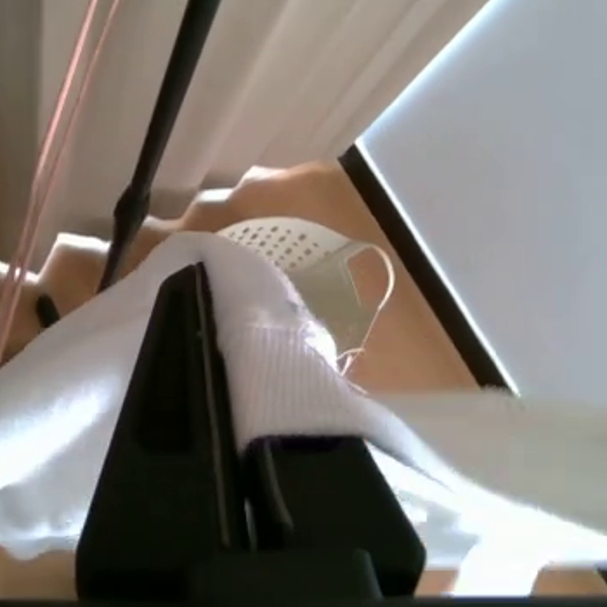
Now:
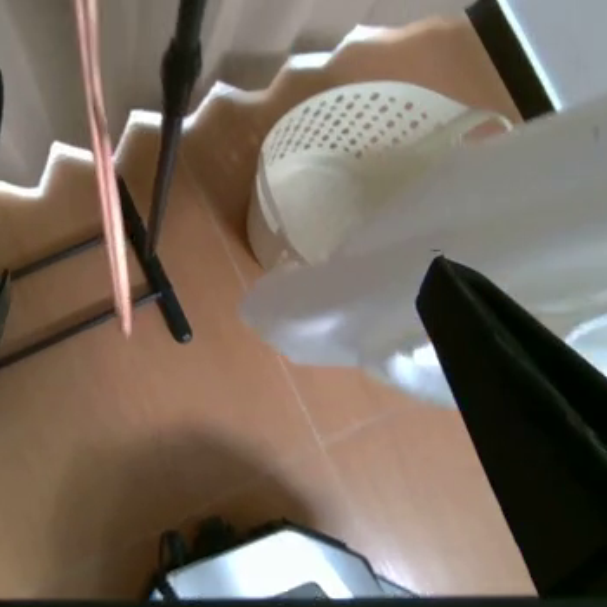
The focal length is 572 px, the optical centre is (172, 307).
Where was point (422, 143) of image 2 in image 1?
[315, 266]
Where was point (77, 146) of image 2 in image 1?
[3, 262]
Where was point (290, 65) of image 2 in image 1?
[199, 198]
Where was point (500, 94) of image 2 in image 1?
[372, 226]
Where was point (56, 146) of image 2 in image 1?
out of view
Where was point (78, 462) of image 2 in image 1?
[5, 581]
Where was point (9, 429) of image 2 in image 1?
out of view
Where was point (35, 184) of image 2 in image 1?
out of view
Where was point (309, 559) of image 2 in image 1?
out of view
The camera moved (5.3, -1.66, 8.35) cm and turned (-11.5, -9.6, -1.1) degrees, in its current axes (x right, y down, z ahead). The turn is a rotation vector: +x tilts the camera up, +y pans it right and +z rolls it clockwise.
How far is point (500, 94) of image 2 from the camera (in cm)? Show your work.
In image 1: (372, 226)
Lens distortion: small
Without the rotation = (372, 226) rotated by (11.5, 9.6, 1.1) degrees = (505, 97)
Shift in x = 505 - 500 = 5 px, too small to triangulate
Estimated depth: about 143.1 cm
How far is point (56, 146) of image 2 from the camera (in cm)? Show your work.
In image 1: out of view, so can't triangulate
Estimated depth: about 128.1 cm
